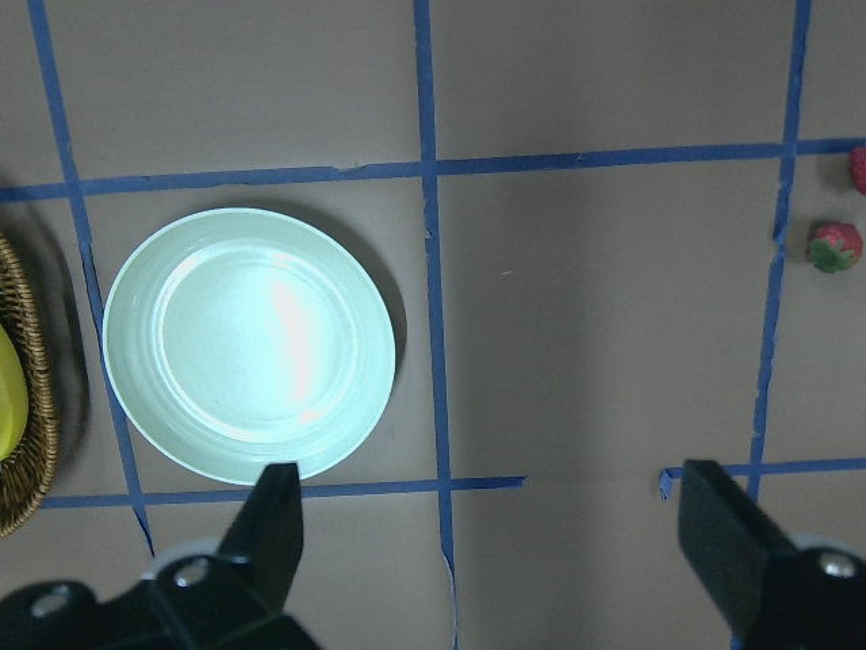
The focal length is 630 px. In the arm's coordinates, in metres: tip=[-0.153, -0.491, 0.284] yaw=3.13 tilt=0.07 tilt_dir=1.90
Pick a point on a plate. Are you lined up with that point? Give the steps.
Plate: pixel (248, 335)
Spot straight below the gripper: (458, 266)
Offset right in the picture ≈ -0.148 m
Offset up in the picture ≈ -0.044 m
Picture right, in the arm's axes = (cos(yaw), sin(yaw)) = (cos(3.13), sin(3.13)) = (-1.000, 0.012)
Picture up, in the arm's axes = (-sin(yaw), cos(yaw)) = (-0.012, -1.000)
Move = offset right * picture right + offset up * picture up = -0.148 * (-1.000, 0.012) + (-0.044) * (-0.012, -1.000) = (0.149, 0.042) m
Goal = tip + move = (-0.153, -0.491) + (0.149, 0.042) = (-0.004, -0.449) m
Length of the move = sqrt(0.149^2 + 0.042^2) = 0.155 m
Lined up (within 0.02 m)? 0.155 >= 0.02, so no
